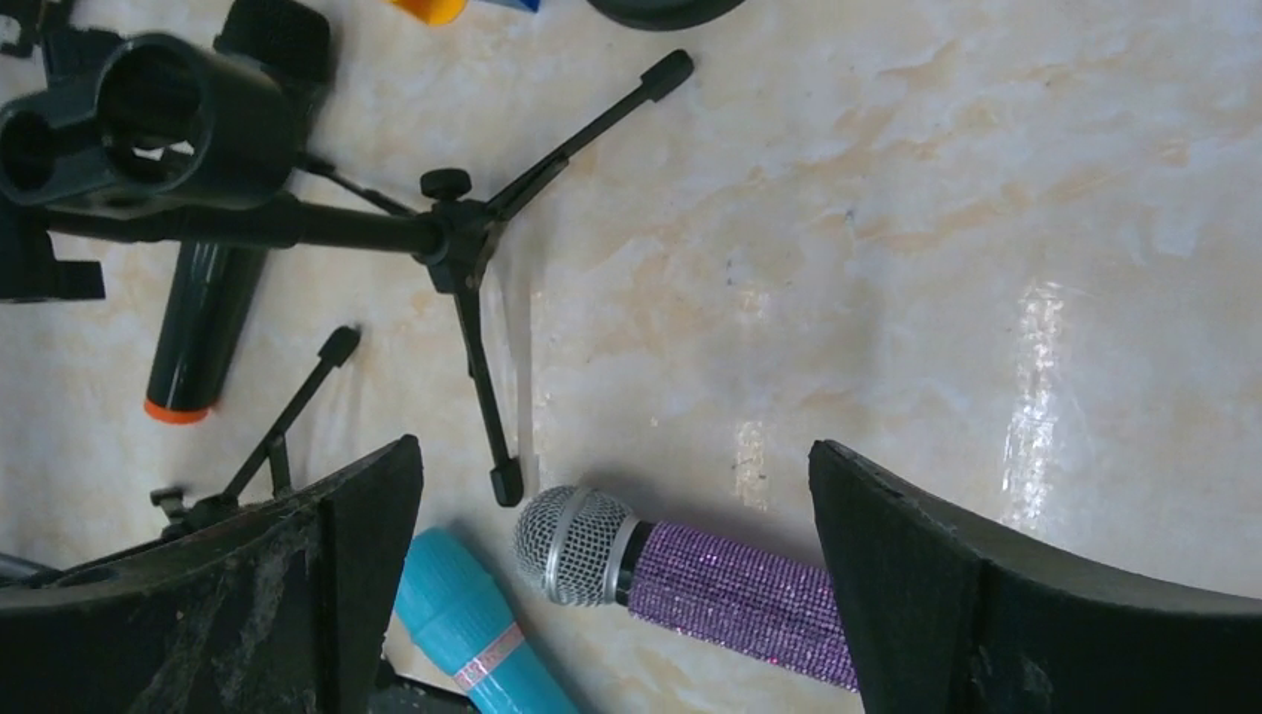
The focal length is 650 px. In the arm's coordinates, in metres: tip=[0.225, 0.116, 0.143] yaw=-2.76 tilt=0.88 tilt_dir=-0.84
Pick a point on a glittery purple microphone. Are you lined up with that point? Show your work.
Glittery purple microphone: pixel (698, 583)
Where the gripper would land if lowered straight down: (739, 395)
Gap right in the picture: about -0.006 m
Gap up in the picture: about -0.069 m
Picture right, in the arm's axes = (cos(yaw), sin(yaw)) = (cos(-2.76), sin(-2.76)) = (-0.928, -0.372)
Picture up, in the arm's axes = (-sin(yaw), cos(yaw)) = (0.372, -0.928)
Move = gap right * picture right + gap up * picture up = -0.006 * (-0.928, -0.372) + (-0.069) * (0.372, -0.928) = (-0.020, 0.066) m
Goal = tip + move = (0.225, 0.116) + (-0.020, 0.066) = (0.205, 0.182) m
Distance to move = sqrt((-0.020)^2 + 0.066^2) = 0.069 m
Lined up (within 0.02 m)? 0.069 >= 0.02, so no
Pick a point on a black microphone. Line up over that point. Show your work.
Black microphone: pixel (274, 37)
Where the gripper would land if lowered straight down: (739, 395)
Gap right in the picture: about -0.209 m
Gap up in the picture: about 0.160 m
Picture right, in the arm's axes = (cos(yaw), sin(yaw)) = (cos(-2.76), sin(-2.76)) = (-0.928, -0.372)
Picture up, in the arm's axes = (-sin(yaw), cos(yaw)) = (0.372, -0.928)
Move = gap right * picture right + gap up * picture up = -0.209 * (-0.928, -0.372) + 0.160 * (0.372, -0.928) = (0.253, -0.071) m
Goal = tip + move = (0.225, 0.116) + (0.253, -0.071) = (0.478, 0.045) m
Distance to move = sqrt(0.253^2 + (-0.071)^2) = 0.263 m
Lined up already (within 0.02 m)? 0.263 >= 0.02, so no
